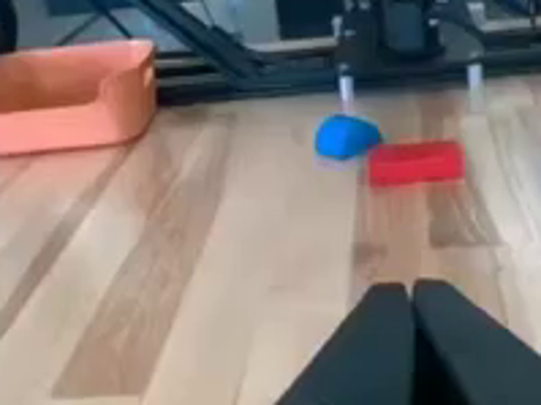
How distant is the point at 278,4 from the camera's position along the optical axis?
3.972 ft

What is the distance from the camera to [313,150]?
63.7 centimetres

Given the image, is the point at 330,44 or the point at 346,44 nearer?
the point at 346,44

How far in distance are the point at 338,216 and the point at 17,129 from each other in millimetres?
306

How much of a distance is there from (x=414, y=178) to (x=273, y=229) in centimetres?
10.3

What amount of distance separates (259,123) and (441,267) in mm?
288

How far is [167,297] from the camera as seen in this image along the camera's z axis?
0.467m

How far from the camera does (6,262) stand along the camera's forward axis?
53.5cm

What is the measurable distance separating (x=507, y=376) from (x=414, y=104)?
632mm

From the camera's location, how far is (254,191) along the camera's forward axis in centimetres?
58.2

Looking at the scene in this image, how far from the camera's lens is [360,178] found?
0.577m

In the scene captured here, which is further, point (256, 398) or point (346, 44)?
point (346, 44)

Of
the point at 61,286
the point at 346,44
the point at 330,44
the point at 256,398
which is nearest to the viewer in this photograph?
the point at 256,398

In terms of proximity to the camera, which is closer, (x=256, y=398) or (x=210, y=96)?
(x=256, y=398)

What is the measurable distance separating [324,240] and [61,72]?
0.382m

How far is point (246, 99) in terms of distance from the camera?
2.536 ft

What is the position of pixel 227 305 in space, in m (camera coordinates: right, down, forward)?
(-0.021, 0.052, 0.449)

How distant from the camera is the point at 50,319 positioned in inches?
18.25

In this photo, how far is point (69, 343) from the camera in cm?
43.8

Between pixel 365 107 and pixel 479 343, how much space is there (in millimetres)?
630

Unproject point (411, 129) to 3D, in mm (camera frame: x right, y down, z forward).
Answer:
(105, -54, 645)

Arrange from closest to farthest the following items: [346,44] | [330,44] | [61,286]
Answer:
1. [61,286]
2. [346,44]
3. [330,44]

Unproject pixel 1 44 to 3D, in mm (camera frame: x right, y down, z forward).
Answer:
(-239, -141, 796)
